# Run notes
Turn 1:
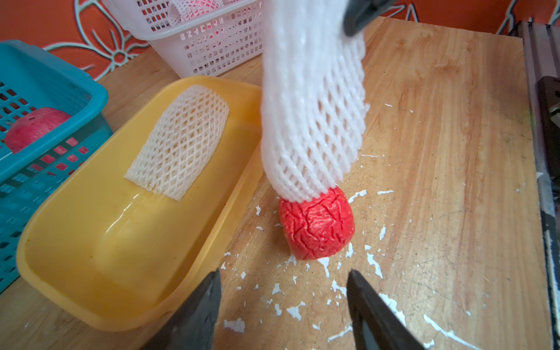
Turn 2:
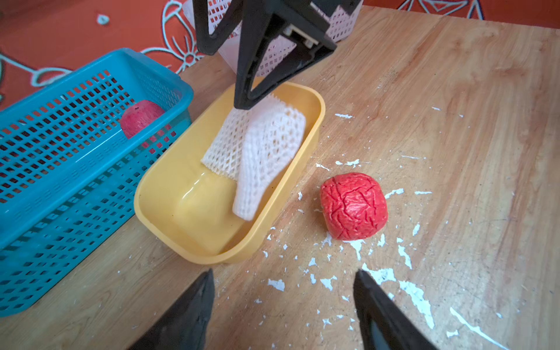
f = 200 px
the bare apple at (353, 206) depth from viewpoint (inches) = 7.0
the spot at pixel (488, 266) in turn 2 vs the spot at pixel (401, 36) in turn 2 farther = spot at pixel (401, 36) in turn 2
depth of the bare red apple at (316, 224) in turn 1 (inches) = 5.8
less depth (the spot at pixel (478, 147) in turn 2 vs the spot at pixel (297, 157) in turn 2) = spot at pixel (297, 157) in turn 2
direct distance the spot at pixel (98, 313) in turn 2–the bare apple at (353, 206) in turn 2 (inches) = 12.0
